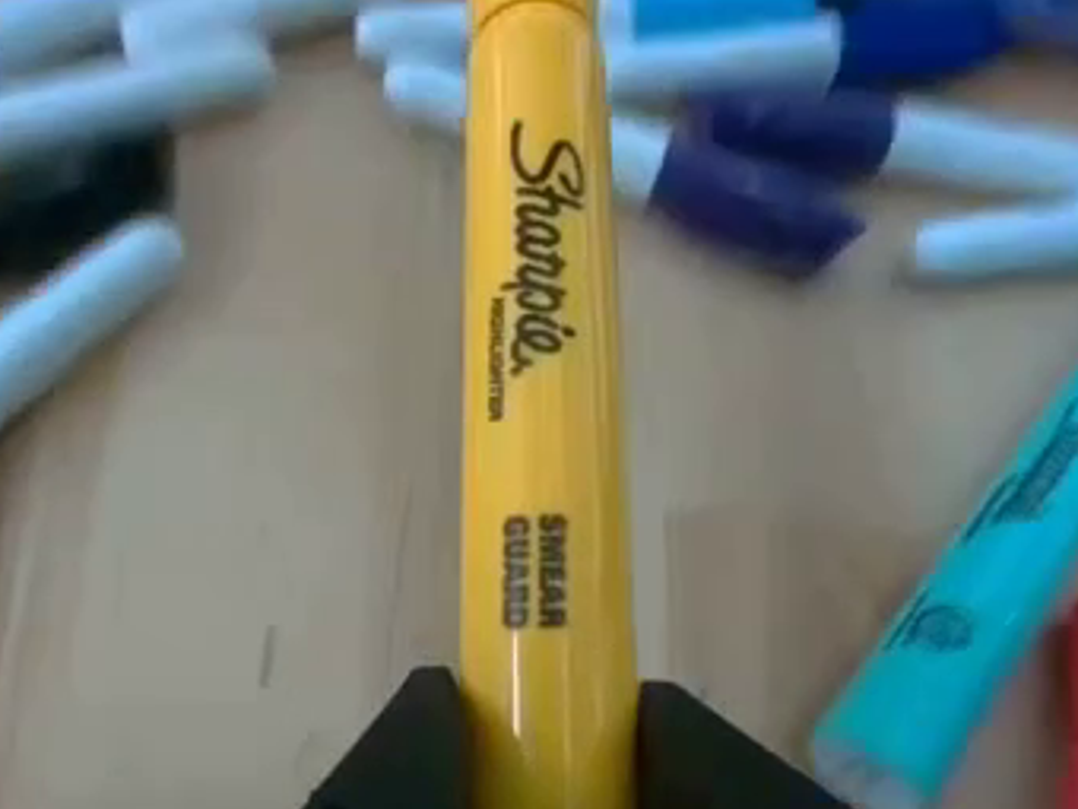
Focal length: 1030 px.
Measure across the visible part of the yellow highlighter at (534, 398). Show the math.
Actual span ≈ 1.6 cm
Edge pixels: (467, 398), (619, 398)
Span in pixels = 619 − 467 = 152 px
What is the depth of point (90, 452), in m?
0.151
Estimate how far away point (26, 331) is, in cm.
14.8
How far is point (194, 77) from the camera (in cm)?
17.0
